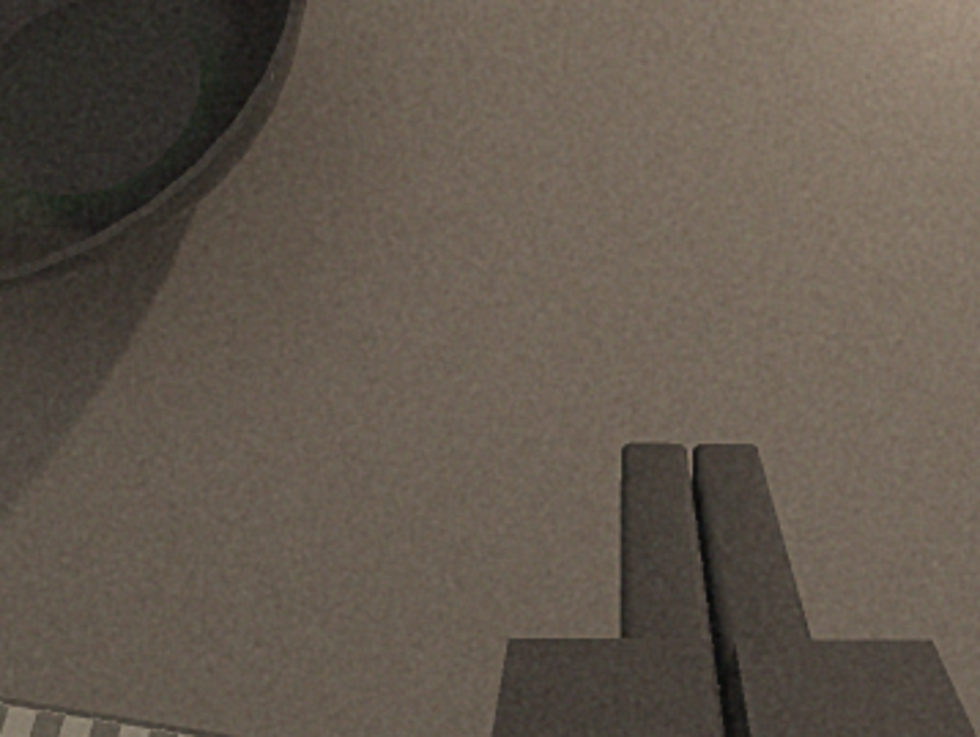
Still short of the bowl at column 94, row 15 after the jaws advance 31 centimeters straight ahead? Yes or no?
No.

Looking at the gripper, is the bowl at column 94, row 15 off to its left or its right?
left

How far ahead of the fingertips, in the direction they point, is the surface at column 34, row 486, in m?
0.136

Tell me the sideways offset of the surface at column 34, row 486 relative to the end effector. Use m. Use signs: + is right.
-0.190

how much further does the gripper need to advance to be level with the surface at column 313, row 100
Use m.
0.218

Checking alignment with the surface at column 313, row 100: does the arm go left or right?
left

